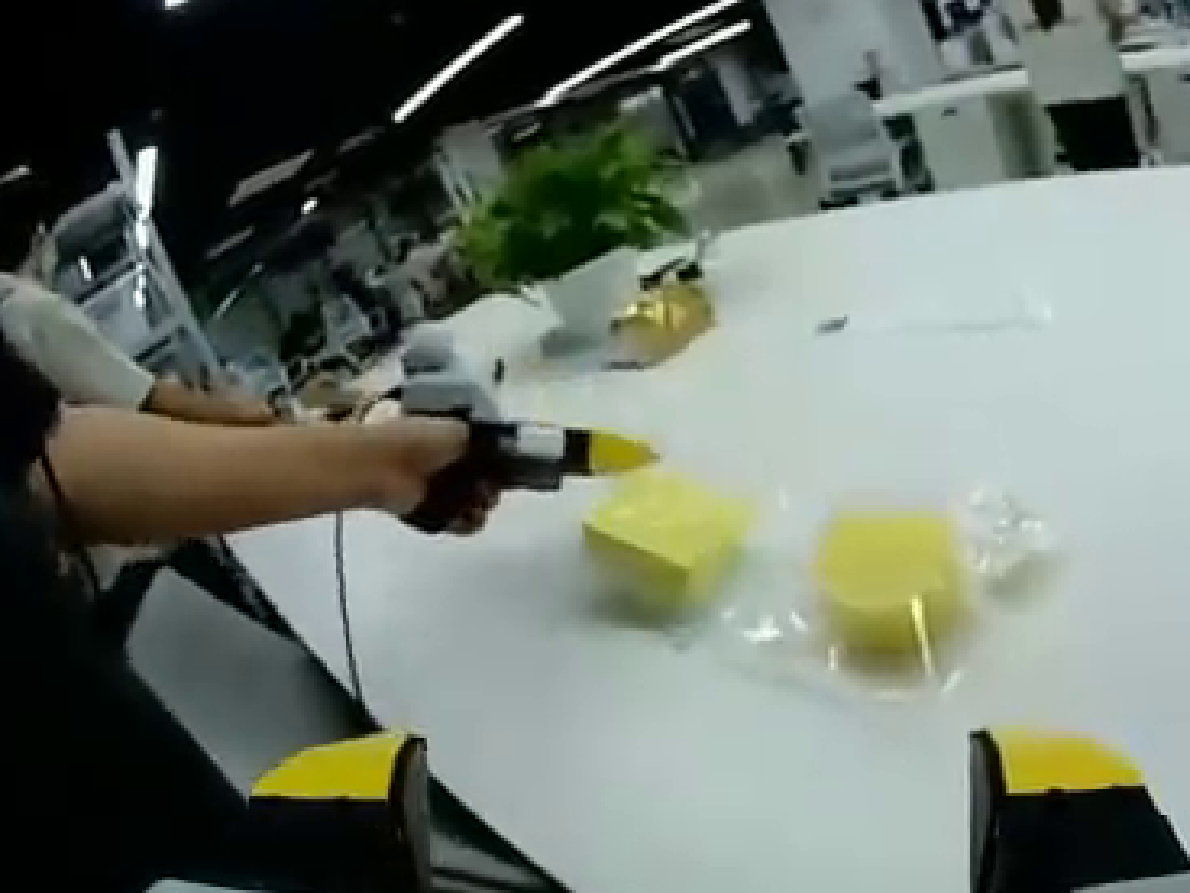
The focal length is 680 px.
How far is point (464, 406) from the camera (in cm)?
45.8
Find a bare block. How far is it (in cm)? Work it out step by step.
Position in the image: (664, 535)
Endpoints: (623, 580), (714, 488)
Size in pixels = √((714 − 623)² + (580 − 488)²) = 129 px
True size ≈ 8.6 cm
Distance from the camera = focal length × true size / size in pixels = 680 × 8.6 / 129 = 45.3 cm
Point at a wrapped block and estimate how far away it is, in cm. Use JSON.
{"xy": [887, 577], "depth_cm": 32.5}
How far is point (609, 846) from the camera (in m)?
0.287
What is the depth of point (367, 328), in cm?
501.7
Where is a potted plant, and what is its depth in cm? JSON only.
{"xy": [577, 198], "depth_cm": 93.7}
